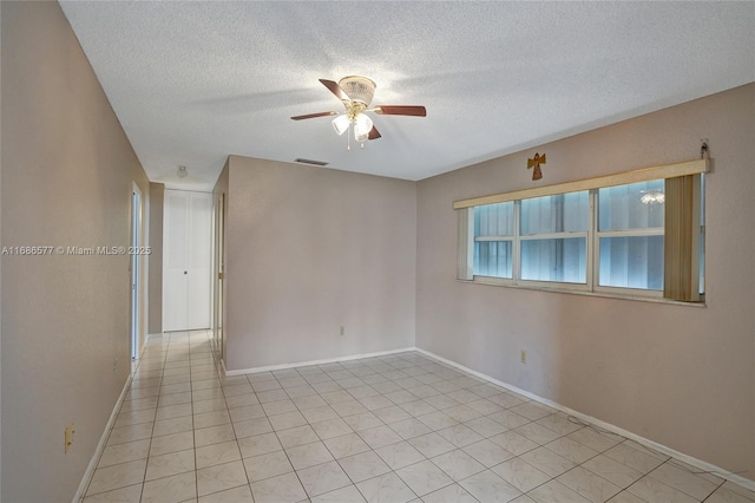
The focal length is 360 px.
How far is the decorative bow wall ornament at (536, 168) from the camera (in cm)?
352.3
